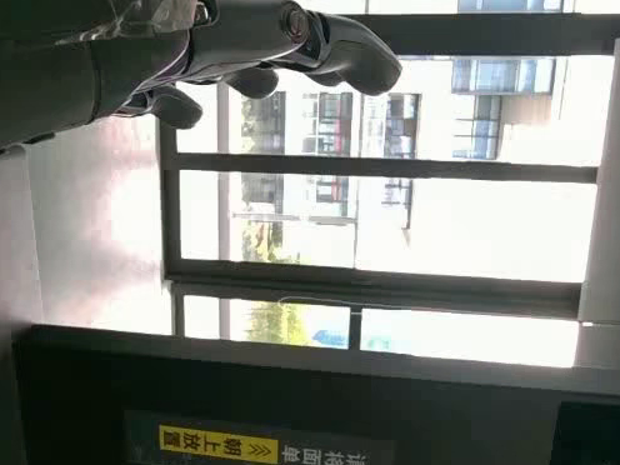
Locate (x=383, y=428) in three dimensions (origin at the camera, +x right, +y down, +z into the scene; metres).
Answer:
(0.044, 0.120, 0.338)

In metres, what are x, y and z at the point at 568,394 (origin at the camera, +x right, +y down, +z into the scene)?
(0.146, 0.092, 0.322)

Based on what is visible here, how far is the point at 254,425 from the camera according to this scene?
0.348m

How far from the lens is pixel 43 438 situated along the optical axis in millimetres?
370

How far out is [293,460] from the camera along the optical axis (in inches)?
13.81

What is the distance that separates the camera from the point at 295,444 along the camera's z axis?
0.348m

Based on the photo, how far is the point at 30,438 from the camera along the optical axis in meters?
0.371

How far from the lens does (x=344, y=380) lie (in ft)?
1.096

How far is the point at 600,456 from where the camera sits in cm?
32.8

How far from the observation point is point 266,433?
348 millimetres

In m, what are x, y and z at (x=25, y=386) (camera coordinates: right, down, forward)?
(-0.199, 0.108, 0.362)

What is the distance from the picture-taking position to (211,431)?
0.352 meters
